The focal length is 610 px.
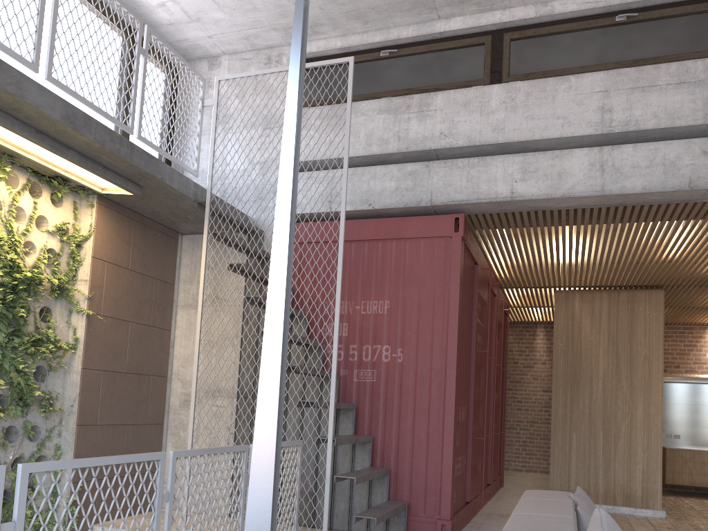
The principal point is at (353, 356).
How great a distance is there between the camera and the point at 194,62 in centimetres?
689

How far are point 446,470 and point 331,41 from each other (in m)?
4.54

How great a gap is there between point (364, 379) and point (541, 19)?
3.78 m

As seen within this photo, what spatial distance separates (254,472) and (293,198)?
0.91 metres

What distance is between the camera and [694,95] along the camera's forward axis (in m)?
5.12

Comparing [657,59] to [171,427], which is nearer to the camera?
[657,59]

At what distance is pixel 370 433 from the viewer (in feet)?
19.4

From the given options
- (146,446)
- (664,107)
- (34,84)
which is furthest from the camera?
(146,446)

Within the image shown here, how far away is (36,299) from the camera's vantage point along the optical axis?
4947mm

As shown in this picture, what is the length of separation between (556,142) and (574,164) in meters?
0.33

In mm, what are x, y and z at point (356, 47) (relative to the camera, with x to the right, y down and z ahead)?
(25, -3200, 6269)

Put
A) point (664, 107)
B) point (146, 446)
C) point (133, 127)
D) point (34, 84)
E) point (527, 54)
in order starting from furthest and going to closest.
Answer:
point (146, 446) → point (527, 54) → point (664, 107) → point (133, 127) → point (34, 84)

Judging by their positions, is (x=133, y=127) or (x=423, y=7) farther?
(x=423, y=7)

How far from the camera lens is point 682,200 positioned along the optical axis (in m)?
5.31

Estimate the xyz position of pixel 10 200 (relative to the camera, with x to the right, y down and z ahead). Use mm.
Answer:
(-2743, -1252, 4845)

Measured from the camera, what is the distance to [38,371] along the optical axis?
5259 millimetres

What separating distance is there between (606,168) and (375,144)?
2183 mm

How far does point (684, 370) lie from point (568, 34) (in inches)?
333

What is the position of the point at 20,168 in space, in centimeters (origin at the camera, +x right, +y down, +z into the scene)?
(-271, -153, 492)

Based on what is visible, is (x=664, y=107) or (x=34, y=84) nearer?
(x=34, y=84)

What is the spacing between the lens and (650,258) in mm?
7334

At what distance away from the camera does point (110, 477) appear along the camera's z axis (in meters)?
5.72

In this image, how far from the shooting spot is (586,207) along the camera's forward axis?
563 centimetres
